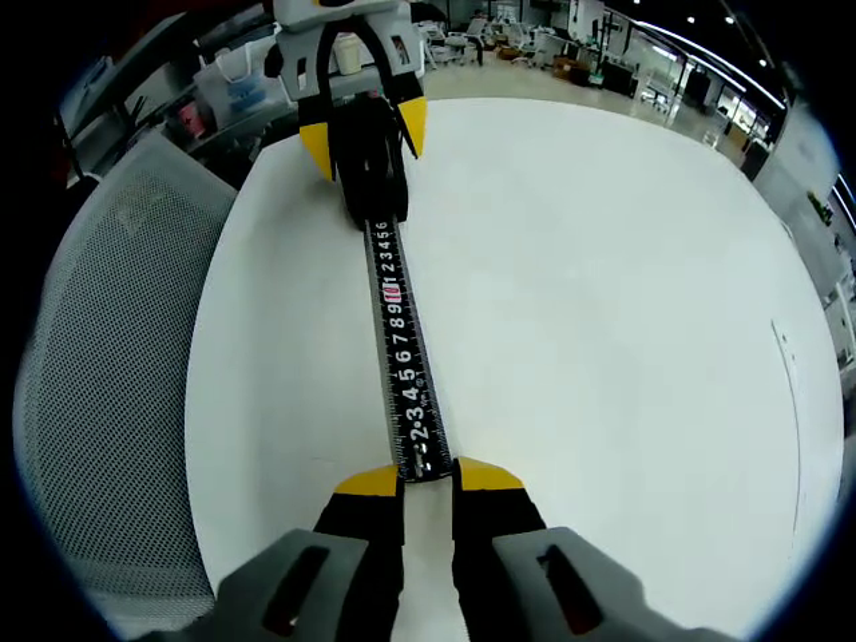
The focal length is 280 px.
(1) Compute the depth of the tape measure at (420, 447) in camera coordinates. In cm, please. Digits only.
Solution: 12.0
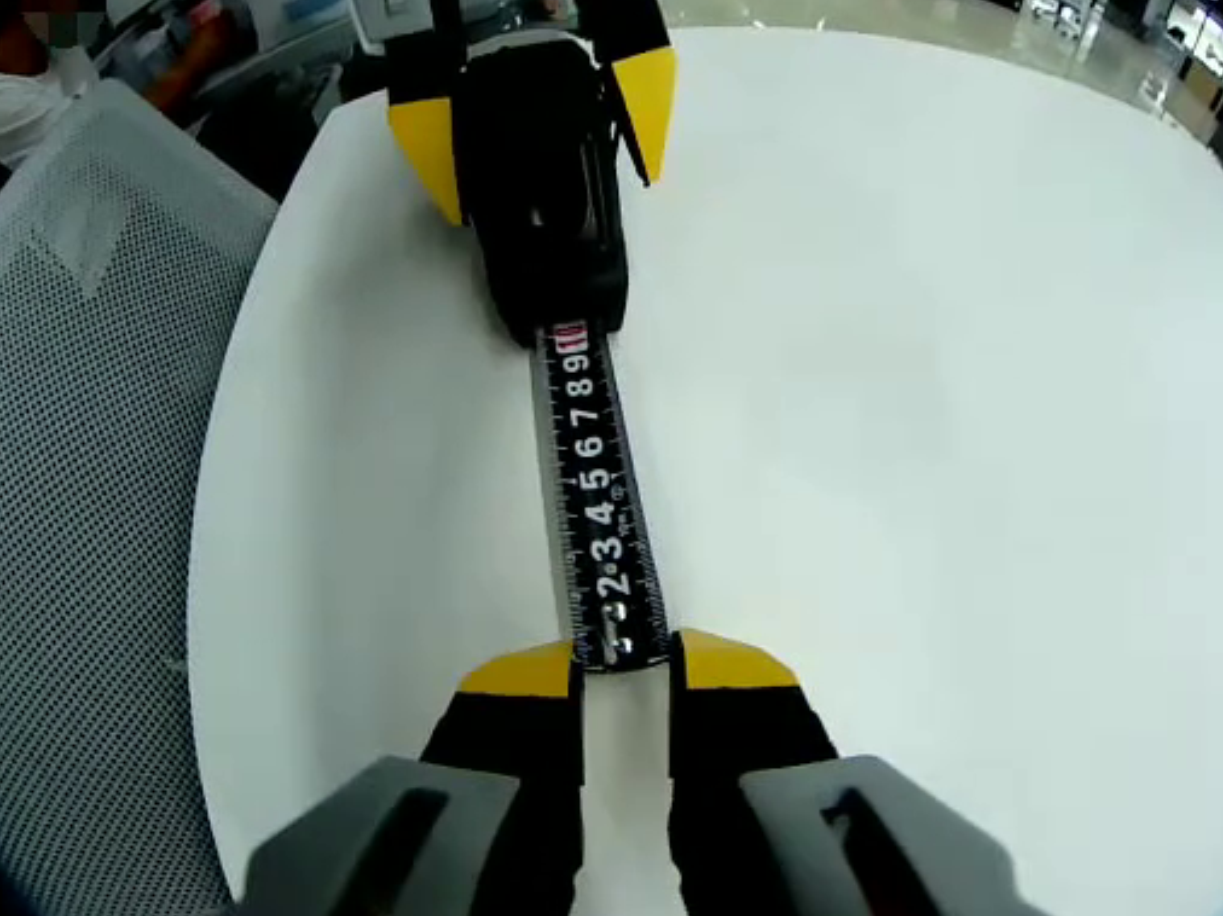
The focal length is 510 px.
(2) Compute the depth of the black tape measure in camera coordinates. In cm, please. Digits only.
Solution: 13.3
